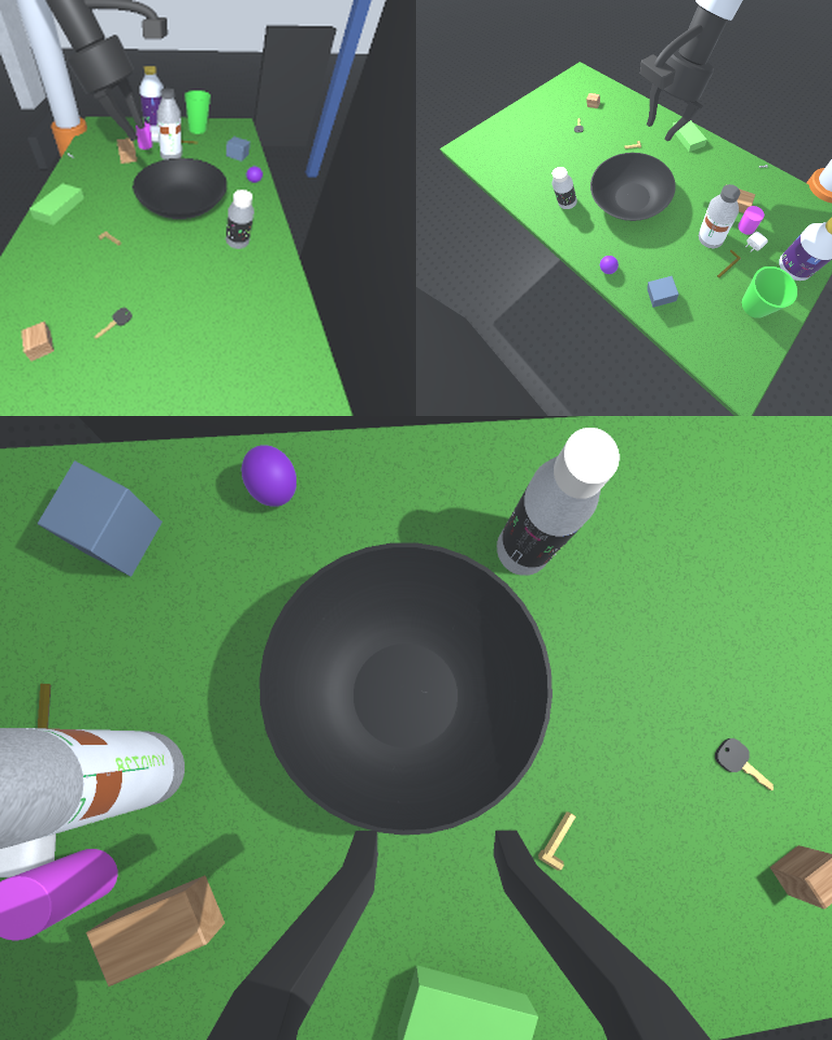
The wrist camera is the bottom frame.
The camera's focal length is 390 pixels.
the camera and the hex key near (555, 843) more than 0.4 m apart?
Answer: nope
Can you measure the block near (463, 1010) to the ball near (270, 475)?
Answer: 0.384 m
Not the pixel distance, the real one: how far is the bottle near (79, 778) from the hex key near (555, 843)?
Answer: 0.293 m
